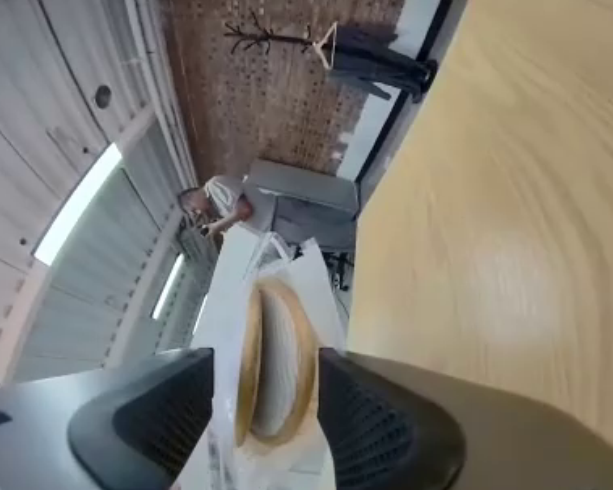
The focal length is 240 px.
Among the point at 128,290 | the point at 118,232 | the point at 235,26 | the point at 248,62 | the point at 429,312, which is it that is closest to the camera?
the point at 429,312

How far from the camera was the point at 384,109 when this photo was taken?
94.27 inches

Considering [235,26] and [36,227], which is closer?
[36,227]

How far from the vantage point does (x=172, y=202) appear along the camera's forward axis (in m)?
3.894

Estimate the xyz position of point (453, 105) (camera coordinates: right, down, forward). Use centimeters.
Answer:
(19.2, -17.0, 26.6)

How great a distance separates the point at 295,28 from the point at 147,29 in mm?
1406

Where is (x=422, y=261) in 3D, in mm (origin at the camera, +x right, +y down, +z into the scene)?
(142, 20, 291)

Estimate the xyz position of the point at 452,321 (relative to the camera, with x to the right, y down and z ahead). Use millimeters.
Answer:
(137, 71, 214)

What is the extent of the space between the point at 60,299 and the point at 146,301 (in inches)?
72.65

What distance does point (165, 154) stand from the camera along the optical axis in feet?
10.575

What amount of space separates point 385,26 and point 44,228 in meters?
3.489

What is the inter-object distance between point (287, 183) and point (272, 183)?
0.643 feet

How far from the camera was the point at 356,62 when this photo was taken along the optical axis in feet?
5.774

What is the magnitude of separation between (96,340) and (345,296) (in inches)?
131.12

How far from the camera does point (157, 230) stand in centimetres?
361.4

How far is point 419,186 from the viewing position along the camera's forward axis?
1.106 feet

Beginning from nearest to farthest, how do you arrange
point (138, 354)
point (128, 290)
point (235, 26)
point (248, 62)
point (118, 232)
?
point (235, 26), point (248, 62), point (118, 232), point (128, 290), point (138, 354)

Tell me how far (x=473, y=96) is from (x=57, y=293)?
3.107m

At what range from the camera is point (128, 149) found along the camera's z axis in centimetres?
213.6

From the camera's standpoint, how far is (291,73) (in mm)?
2168

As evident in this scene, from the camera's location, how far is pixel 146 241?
3323mm

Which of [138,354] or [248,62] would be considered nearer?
[248,62]
